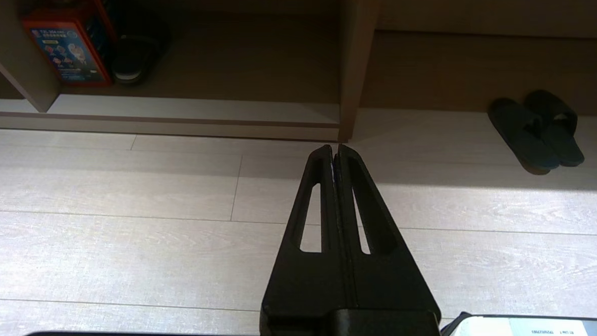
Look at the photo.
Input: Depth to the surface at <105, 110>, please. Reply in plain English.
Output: Looks like 0.885 meters.
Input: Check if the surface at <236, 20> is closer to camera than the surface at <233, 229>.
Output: no
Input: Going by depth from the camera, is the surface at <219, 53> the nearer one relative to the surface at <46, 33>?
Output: no
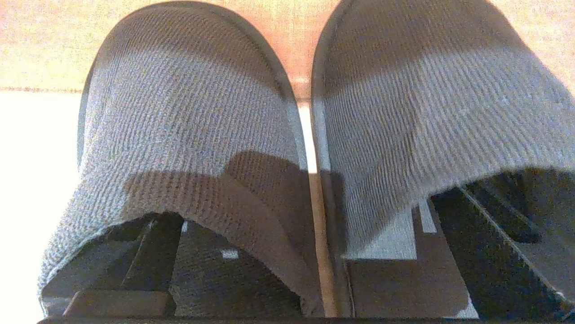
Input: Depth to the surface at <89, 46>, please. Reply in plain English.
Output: Looks like 0.163 meters.
